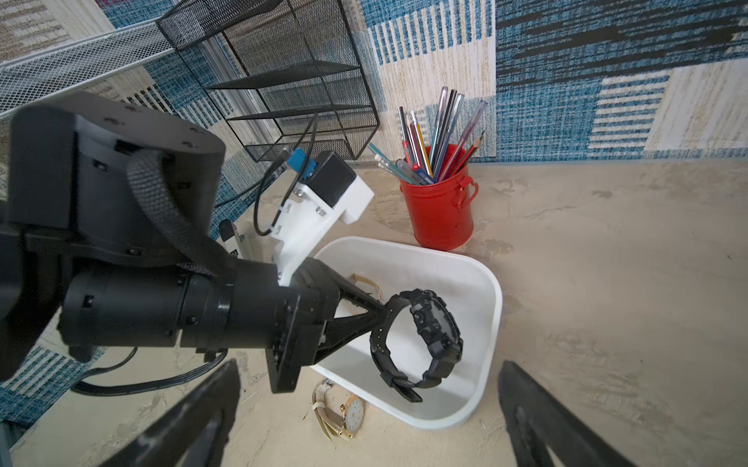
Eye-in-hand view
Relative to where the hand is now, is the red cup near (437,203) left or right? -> Right
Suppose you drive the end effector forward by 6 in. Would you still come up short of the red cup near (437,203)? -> Yes
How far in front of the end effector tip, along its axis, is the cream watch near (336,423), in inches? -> Approximately 4.2 in
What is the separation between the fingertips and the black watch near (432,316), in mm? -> Approximately 140 mm
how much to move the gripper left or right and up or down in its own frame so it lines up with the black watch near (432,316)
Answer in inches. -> Right by 2.1 in, down by 2.9 in
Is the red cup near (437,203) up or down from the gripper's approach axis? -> Down
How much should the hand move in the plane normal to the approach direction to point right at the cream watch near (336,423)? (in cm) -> Left by 3.8 cm, down by 21.6 cm
